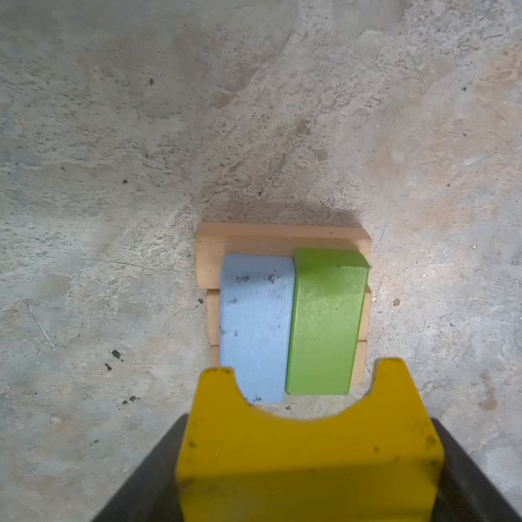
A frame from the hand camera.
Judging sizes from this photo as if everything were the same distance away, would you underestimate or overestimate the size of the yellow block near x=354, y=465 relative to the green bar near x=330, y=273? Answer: overestimate
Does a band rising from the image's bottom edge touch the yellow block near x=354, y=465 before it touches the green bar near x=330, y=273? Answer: yes
